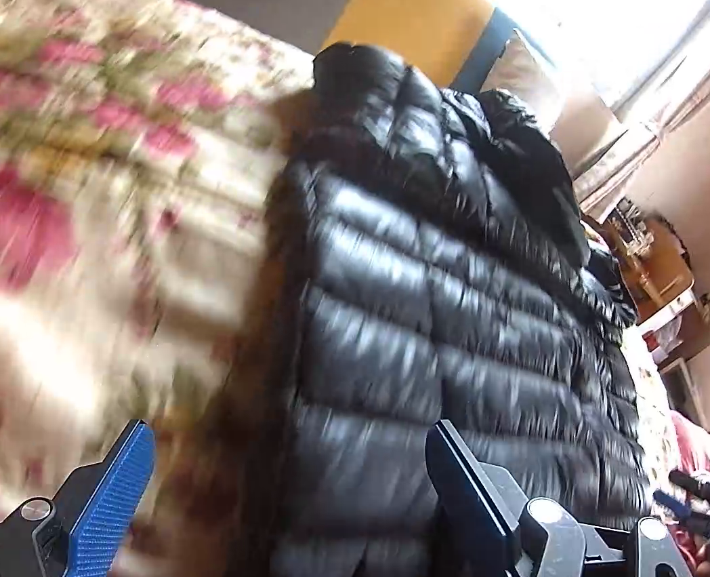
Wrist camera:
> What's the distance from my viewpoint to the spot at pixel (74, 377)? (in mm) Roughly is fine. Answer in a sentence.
From where the picture was taken, the spot at pixel (74, 377) is about 134 mm away.
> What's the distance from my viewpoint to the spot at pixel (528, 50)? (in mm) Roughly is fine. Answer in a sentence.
From where the picture was taken, the spot at pixel (528, 50) is about 1000 mm away.
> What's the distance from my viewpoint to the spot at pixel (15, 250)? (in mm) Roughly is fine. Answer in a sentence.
From where the picture was taken, the spot at pixel (15, 250) is about 137 mm away.
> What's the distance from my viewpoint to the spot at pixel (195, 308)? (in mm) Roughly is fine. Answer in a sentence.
From where the picture was taken, the spot at pixel (195, 308) is about 179 mm away.
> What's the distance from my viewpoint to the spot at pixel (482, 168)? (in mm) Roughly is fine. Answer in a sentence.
From where the picture was taken, the spot at pixel (482, 168) is about 324 mm away.
